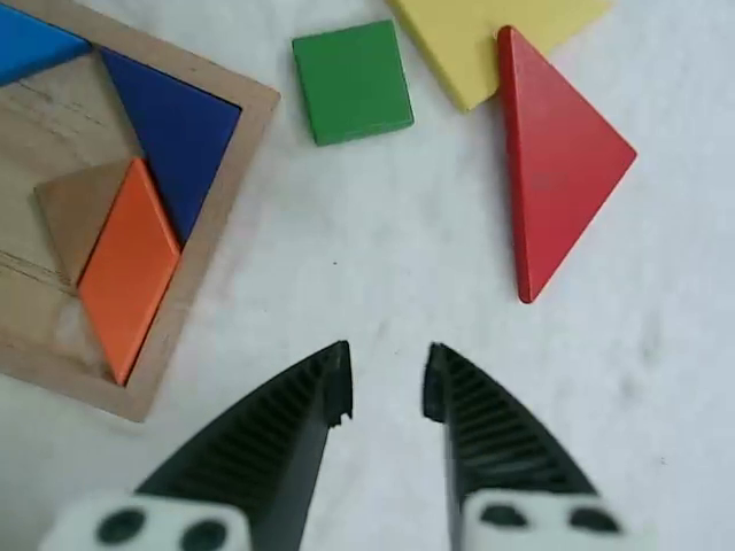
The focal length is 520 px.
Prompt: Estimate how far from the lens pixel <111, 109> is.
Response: Roughly 17.4 centimetres from the viewpoint.

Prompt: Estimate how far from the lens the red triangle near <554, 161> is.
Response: Roughly 18.4 centimetres from the viewpoint.

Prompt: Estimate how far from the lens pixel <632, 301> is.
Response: Roughly 20.3 centimetres from the viewpoint.

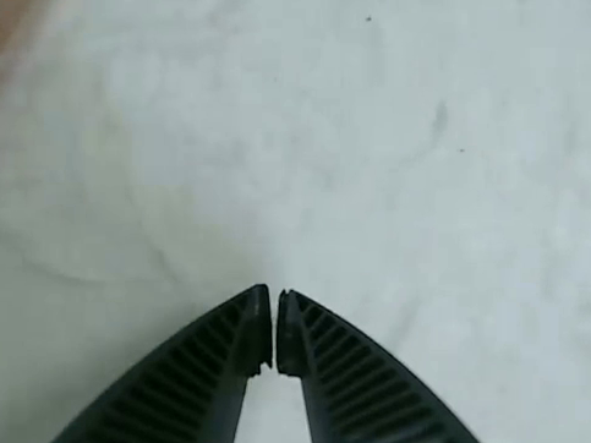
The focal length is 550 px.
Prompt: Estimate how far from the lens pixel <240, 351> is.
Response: Roughly 11.4 centimetres from the viewpoint.

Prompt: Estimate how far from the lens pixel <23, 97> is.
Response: Roughly 14.7 centimetres from the viewpoint.

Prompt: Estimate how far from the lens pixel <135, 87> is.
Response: Roughly 15.2 centimetres from the viewpoint.

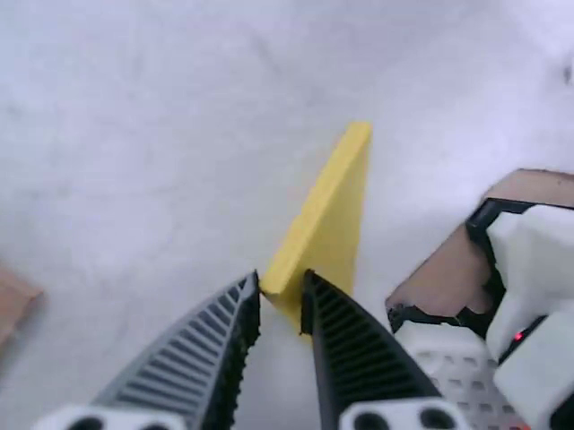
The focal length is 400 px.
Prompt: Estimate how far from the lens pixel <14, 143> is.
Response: Roughly 13.9 centimetres from the viewpoint.

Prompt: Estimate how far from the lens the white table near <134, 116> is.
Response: Roughly 13.8 centimetres from the viewpoint.

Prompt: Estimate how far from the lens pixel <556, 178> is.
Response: Roughly 14.5 centimetres from the viewpoint.

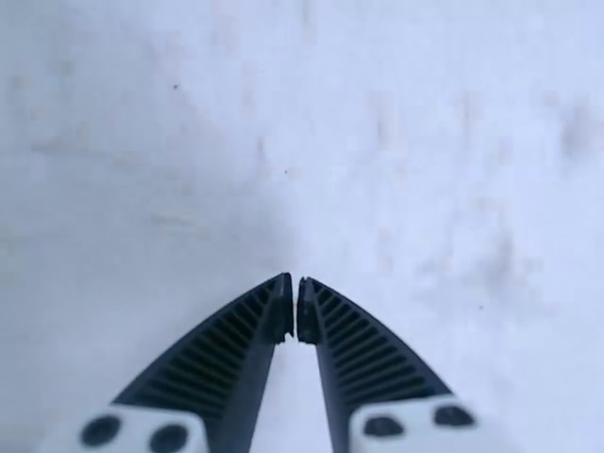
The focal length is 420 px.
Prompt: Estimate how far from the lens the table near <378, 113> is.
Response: Roughly 13.0 centimetres from the viewpoint.

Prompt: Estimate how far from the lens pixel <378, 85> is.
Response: Roughly 12.9 centimetres from the viewpoint.

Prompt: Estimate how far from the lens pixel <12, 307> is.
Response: Roughly 13.5 centimetres from the viewpoint.

